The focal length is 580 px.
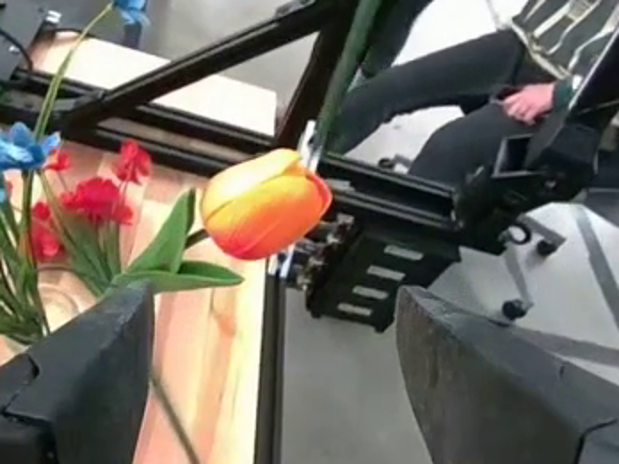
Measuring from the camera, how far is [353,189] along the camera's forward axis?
664mm

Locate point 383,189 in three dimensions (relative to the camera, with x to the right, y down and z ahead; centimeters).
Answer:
(8.2, -5.0, 68.2)

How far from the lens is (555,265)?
2208 mm

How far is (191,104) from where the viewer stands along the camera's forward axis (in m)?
0.67

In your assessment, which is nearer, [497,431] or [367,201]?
[497,431]

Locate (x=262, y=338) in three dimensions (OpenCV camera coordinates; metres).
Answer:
(-0.043, 0.094, 0.514)

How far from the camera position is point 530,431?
0.234ft

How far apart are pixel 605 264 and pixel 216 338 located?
7.186 feet

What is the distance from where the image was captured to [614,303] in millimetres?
2203

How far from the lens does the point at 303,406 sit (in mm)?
1446

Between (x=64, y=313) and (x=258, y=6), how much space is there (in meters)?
2.25

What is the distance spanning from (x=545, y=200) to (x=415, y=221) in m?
0.13

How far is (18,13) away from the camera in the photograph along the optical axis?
624 millimetres

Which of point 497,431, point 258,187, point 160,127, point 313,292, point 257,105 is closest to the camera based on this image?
point 497,431

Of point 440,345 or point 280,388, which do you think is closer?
point 440,345

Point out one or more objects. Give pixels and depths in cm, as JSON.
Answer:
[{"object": "orange tulip", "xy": [264, 205], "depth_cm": 19.5}]

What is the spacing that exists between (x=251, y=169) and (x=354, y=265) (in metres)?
0.51

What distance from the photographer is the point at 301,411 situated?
1434mm
